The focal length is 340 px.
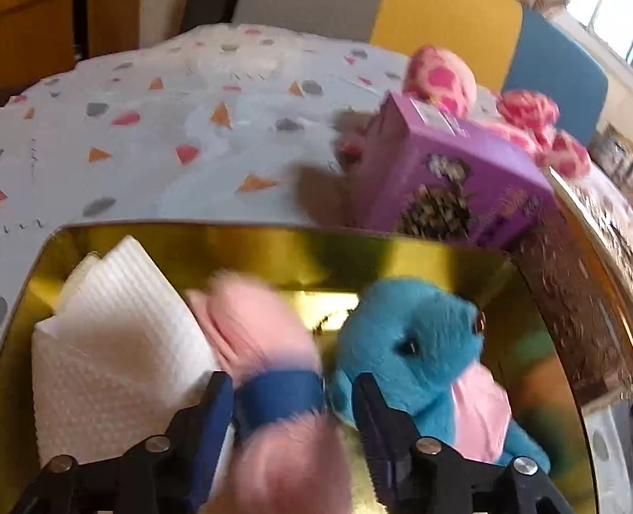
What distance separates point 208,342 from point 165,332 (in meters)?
0.019

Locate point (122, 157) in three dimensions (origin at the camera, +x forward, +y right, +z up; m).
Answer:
(0.256, -0.170, 0.094)

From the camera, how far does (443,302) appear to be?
133 millimetres

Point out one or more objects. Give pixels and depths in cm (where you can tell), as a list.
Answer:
- purple box (453, 179): 17.9 cm
- gold tray (403, 250): 18.3 cm
- white folded cloth (119, 343): 10.9 cm
- blue plush toy (409, 343): 13.0 cm
- blue band (278, 397)

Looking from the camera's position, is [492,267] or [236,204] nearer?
[492,267]

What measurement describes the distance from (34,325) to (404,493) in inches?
6.31

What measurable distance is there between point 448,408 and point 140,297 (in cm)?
13.8

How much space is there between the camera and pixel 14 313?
99 millimetres

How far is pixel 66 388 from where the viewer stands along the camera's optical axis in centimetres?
9.7

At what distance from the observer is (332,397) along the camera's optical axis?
0.133 m

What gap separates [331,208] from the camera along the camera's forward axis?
0.837 ft

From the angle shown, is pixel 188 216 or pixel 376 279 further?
pixel 188 216

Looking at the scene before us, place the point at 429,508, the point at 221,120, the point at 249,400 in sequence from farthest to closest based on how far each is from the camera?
the point at 221,120, the point at 249,400, the point at 429,508

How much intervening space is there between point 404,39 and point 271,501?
933mm

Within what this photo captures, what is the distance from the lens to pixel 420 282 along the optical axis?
6.04 inches

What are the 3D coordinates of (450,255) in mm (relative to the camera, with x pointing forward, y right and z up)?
(188, 79, 2)

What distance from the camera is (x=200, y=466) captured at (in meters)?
0.065

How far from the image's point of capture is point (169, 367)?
0.344 feet
